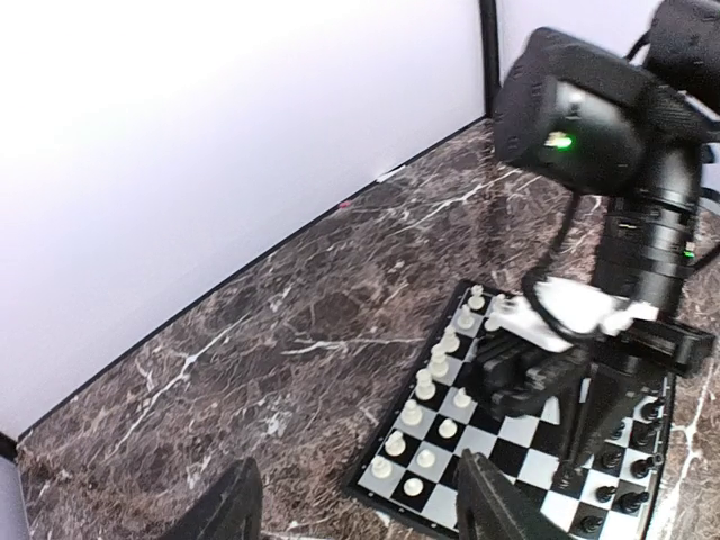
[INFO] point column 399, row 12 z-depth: 558 mm
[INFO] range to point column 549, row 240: 495 mm
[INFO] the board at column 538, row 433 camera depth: 309 mm
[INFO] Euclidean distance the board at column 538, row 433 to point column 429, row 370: 128 mm
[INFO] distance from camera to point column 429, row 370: 380 mm
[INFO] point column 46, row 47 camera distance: 285 mm
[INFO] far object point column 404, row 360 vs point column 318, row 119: point column 318, row 119
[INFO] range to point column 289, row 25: 462 mm
